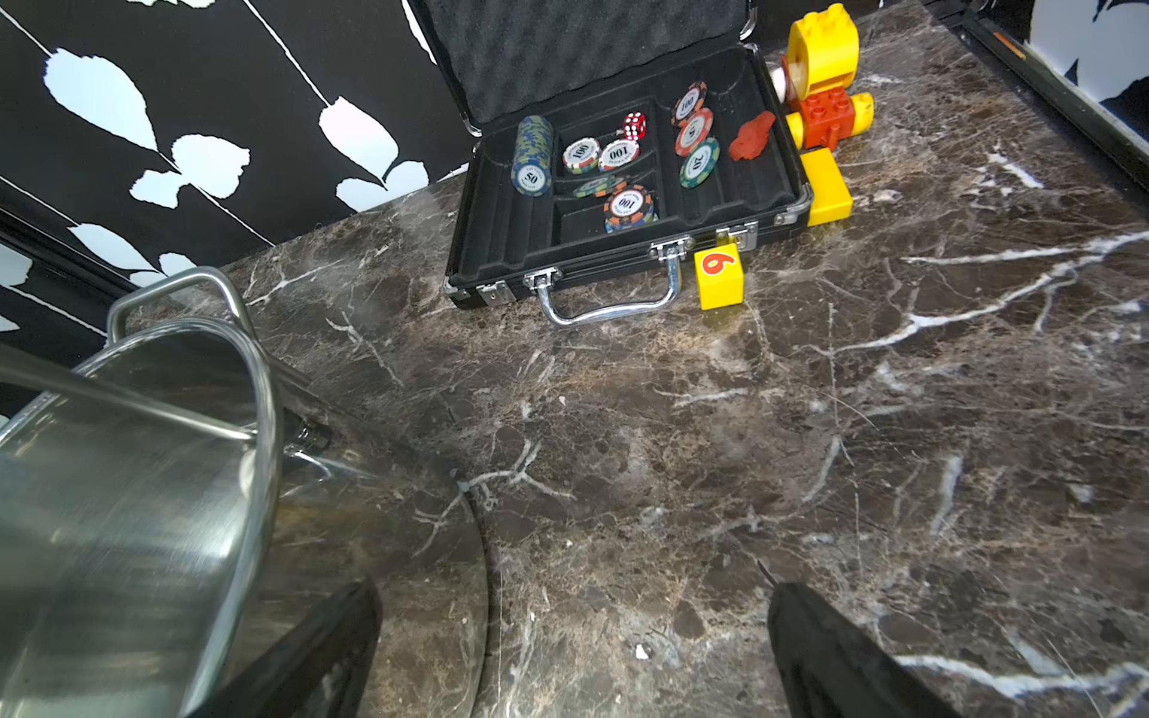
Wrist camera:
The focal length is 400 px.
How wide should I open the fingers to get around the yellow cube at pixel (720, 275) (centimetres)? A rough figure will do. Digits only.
3
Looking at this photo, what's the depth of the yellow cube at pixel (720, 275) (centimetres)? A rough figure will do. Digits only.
26
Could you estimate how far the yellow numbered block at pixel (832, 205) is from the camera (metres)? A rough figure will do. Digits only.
0.27
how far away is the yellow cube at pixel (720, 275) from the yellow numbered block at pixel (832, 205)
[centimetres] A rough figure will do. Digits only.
9
